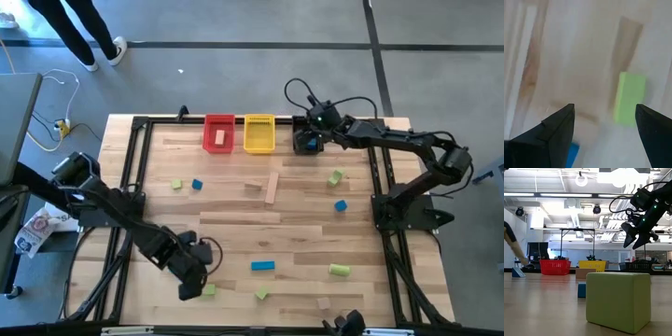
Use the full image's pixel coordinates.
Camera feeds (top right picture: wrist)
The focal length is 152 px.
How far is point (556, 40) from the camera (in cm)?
17.0
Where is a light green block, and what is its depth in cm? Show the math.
Pixel: (630, 97)
Edges: (625, 125), (634, 73)
Size in pixels = sqrt((634 - 625)**2 + (125 - 73)**2) = 53 px
Physical size ~ 6.7 cm
Distance from the camera = focal length * physical size / size in pixels = 152 * 6.7 / 53 = 19.2 cm
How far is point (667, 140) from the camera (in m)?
0.07
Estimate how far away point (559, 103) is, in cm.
17.6
